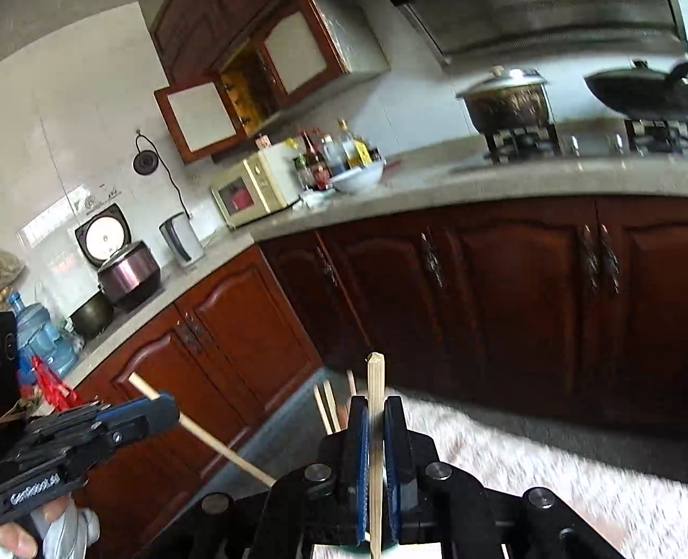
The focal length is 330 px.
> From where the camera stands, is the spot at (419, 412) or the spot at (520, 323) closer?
The spot at (419, 412).
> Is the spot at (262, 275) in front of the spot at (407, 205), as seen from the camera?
No.
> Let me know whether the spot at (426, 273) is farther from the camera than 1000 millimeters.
No.
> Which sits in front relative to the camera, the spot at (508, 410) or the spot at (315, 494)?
The spot at (315, 494).
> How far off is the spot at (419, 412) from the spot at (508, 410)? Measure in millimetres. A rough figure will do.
Approximately 682 millimeters.
